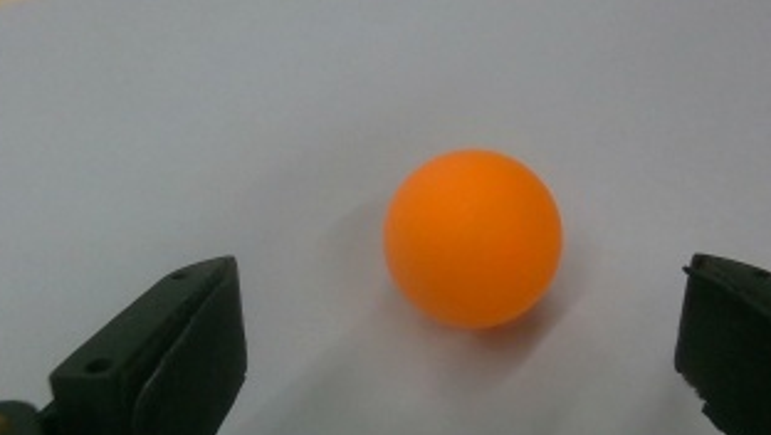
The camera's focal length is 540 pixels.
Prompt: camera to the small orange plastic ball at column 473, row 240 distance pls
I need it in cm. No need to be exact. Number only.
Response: 11

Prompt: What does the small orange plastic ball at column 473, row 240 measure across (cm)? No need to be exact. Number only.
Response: 4

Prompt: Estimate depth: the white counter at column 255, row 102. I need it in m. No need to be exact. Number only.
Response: 0.18

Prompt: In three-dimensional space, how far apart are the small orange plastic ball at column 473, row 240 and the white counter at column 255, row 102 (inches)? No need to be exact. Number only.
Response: 4

